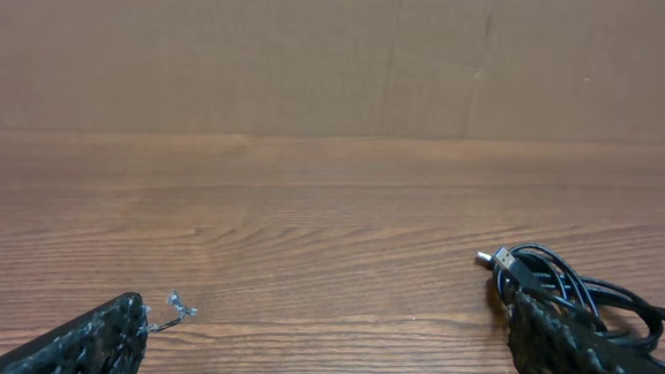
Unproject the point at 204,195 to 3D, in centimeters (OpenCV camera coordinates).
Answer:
(-15.2, 1.0, 44.7)

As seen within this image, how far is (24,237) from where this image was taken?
1.199ft

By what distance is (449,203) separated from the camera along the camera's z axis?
0.463 meters

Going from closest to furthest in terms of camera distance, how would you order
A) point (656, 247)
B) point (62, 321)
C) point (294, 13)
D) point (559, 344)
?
point (559, 344)
point (62, 321)
point (656, 247)
point (294, 13)

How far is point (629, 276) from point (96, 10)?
2.346 ft

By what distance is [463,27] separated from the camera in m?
0.564

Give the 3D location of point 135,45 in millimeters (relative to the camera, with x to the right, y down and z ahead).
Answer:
(-283, -204, 534)

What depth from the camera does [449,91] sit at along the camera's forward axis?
24.18 inches

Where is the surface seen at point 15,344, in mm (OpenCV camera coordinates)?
(-226, 112, 267)

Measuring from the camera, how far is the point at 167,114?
0.589 metres

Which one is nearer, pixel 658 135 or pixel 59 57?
pixel 59 57

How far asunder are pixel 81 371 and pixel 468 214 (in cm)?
42.8

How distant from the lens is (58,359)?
0.066 meters

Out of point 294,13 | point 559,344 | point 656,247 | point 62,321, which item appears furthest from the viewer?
point 294,13

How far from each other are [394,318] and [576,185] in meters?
0.383

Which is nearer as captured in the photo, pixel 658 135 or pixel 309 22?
pixel 309 22

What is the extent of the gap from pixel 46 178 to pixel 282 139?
31.5 centimetres

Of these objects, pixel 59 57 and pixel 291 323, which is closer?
pixel 291 323

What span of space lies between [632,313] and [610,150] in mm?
424

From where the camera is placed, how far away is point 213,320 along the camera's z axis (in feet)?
0.970

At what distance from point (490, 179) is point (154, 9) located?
524mm

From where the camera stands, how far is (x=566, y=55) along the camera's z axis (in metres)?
0.602

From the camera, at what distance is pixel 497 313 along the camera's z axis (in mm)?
318
